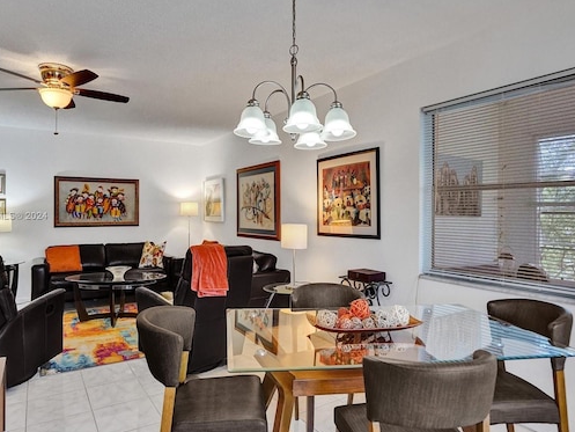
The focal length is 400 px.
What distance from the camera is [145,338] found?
1.67 metres

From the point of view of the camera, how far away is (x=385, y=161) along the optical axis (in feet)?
11.6

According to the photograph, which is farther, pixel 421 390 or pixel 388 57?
pixel 388 57

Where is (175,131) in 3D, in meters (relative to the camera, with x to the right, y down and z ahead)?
(-1.71, -1.29, 5.97)

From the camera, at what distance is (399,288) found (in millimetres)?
3390

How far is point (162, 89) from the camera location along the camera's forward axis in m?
3.99

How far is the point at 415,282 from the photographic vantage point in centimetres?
325

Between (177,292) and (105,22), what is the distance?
79.3 inches

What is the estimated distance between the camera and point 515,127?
2.70 metres

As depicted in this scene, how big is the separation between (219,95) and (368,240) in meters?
2.17

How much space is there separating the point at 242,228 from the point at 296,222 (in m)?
1.40

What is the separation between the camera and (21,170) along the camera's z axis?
5.54m

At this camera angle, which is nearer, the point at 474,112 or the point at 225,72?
the point at 474,112

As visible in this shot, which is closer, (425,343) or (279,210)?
(425,343)

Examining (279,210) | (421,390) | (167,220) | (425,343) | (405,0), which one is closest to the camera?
(421,390)

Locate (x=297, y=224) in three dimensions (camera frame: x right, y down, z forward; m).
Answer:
(0.11, 0.09, 4.46)

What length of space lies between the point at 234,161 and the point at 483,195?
3.89 meters

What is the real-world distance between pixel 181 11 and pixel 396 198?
2.18 metres

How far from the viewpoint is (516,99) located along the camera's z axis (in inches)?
106

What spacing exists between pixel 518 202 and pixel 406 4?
1.45m

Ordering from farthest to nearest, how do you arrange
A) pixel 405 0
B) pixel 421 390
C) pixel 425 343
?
1. pixel 405 0
2. pixel 425 343
3. pixel 421 390

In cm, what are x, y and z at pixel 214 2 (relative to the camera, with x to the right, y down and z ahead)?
(-44, -128, 236)

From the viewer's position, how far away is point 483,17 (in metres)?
2.60
